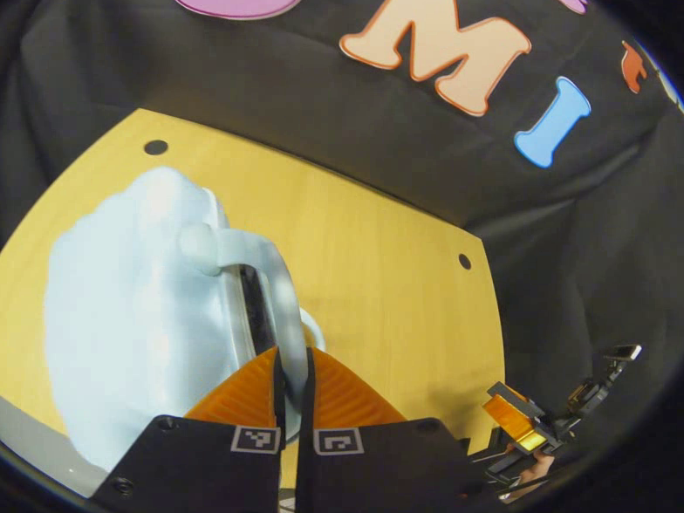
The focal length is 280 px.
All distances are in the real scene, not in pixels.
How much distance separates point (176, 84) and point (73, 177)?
1.057 feet

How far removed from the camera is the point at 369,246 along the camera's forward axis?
0.585m

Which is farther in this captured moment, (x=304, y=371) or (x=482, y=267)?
(x=482, y=267)

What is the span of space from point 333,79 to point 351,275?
426 millimetres

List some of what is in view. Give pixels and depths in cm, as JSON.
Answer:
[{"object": "yellow wooden table", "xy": [388, 270], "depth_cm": 57.4}]

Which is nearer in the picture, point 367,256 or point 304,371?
point 304,371

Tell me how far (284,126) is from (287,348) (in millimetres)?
563

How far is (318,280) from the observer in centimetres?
48.7

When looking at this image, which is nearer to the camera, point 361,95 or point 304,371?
point 304,371

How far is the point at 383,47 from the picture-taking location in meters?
0.356

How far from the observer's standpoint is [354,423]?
0.080m

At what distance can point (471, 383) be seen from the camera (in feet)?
1.699

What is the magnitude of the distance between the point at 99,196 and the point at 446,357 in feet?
2.510

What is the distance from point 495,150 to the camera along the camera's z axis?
542 mm

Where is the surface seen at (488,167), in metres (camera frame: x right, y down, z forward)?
(0.366, -0.236, 0.584)

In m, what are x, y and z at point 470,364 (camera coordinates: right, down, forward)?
(0.299, 0.277, 0.544)

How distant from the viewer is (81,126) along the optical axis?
45.7cm

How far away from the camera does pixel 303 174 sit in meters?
0.614
